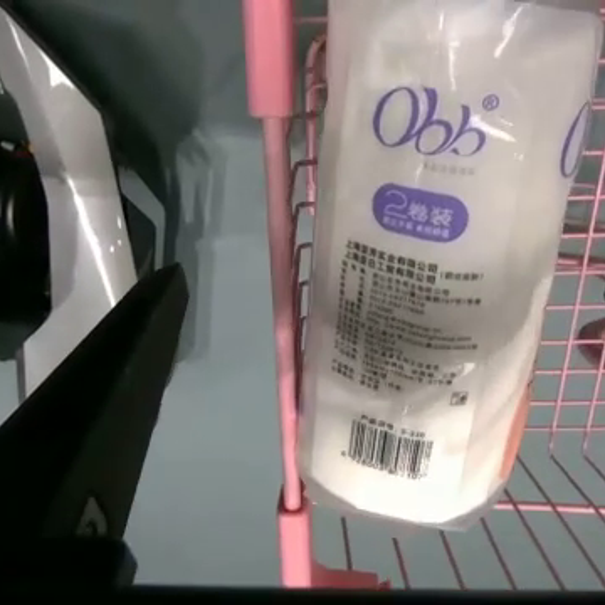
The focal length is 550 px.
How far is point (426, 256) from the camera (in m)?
0.14
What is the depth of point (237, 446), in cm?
109.0
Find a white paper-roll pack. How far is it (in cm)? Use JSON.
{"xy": [437, 252], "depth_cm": 14.0}
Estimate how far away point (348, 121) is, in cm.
14.2
